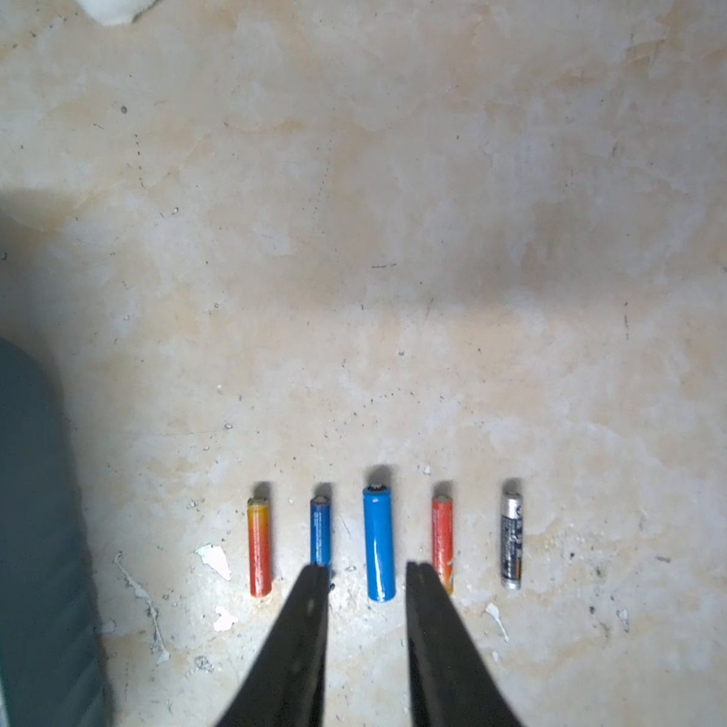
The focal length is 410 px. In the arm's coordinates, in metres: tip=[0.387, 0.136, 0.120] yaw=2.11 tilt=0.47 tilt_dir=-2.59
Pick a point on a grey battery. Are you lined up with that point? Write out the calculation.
Grey battery: at (512, 501)
Spot straight below the gripper: (350, 468)
Error right in the image ≈ 0.078 m
Error up in the image ≈ -0.013 m
Image right, in the arm's axes = (cos(yaw), sin(yaw)) = (cos(2.11), sin(2.11)) = (-0.513, 0.858)
Image up, in the arm's axes = (-sin(yaw), cos(yaw)) = (-0.858, -0.513)
Move = error right × image right + error up × image up = 0.078 × (-0.513, 0.858) + (-0.013) × (-0.858, -0.513) = (-0.029, 0.074) m
Target = tip + move = (0.387, 0.136) + (-0.029, 0.074) = (0.358, 0.210) m
Length of the move = √((-0.029)² + 0.074²) = 0.079 m
Lined up (within 0.02 m)? 0.079 ≥ 0.02, so no
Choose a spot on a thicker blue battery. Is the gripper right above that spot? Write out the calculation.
Thicker blue battery: at (379, 518)
Spot straight below the gripper: (350, 468)
Error right in the image ≈ 0.013 m
Error up in the image ≈ -0.019 m
Image right, in the arm's axes = (cos(yaw), sin(yaw)) = (cos(2.11), sin(2.11)) = (-0.513, 0.858)
Image up, in the arm's axes = (-sin(yaw), cos(yaw)) = (-0.858, -0.513)
Move = error right × image right + error up × image up = 0.013 × (-0.513, 0.858) + (-0.019) × (-0.858, -0.513) = (0.010, 0.021) m
Target = tip + move = (0.387, 0.136) + (0.010, 0.021) = (0.397, 0.157) m
Length of the move = √(0.010² + 0.021²) = 0.023 m
Lined up (within 0.02 m)? 0.023 ≥ 0.02, so no
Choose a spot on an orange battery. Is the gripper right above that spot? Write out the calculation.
Orange battery: at (258, 506)
Spot straight below the gripper: (350, 468)
Error right in the image ≈ -0.044 m
Error up in the image ≈ -0.015 m
Image right, in the arm's axes = (cos(yaw), sin(yaw)) = (cos(2.11), sin(2.11)) = (-0.513, 0.858)
Image up, in the arm's axes = (-sin(yaw), cos(yaw)) = (-0.858, -0.513)
Move = error right × image right + error up × image up = -0.044 × (-0.513, 0.858) + (-0.015) × (-0.858, -0.513) = (0.035, -0.030) m
Target = tip + move = (0.387, 0.136) + (0.035, -0.030) = (0.422, 0.106) m
Length of the move = √(0.035² + (-0.030)²) = 0.046 m
Lined up (within 0.02 m)? 0.046 ≥ 0.02, so no
